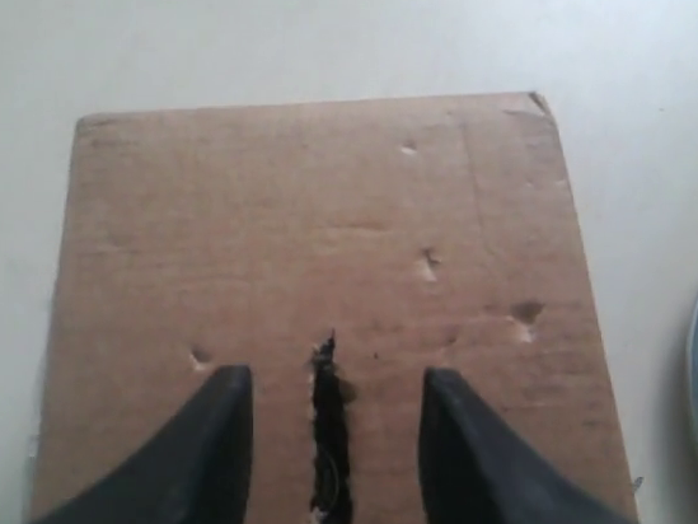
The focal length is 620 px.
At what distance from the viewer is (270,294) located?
15.7 cm

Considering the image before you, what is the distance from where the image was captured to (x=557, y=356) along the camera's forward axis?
14.9 cm

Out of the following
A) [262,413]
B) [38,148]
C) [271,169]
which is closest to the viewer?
[262,413]

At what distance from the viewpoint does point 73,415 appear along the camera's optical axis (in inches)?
5.86

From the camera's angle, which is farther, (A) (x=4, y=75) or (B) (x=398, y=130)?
(A) (x=4, y=75)

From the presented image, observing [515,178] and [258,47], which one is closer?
[515,178]

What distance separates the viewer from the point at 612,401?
5.72 inches

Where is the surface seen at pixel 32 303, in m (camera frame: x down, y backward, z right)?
(0.018, -0.271, -0.137)

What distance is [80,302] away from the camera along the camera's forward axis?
0.519 ft

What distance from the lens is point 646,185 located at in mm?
282

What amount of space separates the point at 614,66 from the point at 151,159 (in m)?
0.236

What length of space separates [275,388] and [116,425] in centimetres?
3.8

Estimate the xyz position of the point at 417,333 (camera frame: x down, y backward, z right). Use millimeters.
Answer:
(17, -152, 17)

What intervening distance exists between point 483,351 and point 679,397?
141 mm

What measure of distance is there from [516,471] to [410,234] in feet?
0.280

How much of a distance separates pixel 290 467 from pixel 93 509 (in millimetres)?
77

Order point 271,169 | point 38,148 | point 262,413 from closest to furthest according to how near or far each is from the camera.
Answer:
point 262,413
point 271,169
point 38,148

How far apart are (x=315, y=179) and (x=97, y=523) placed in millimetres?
113

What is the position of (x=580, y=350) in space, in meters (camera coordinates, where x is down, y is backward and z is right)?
(0.021, -0.149, 0.054)

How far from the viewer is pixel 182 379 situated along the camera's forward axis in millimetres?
150

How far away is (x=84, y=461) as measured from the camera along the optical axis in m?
0.145

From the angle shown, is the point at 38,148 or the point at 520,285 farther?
the point at 38,148

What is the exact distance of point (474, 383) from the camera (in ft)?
0.485
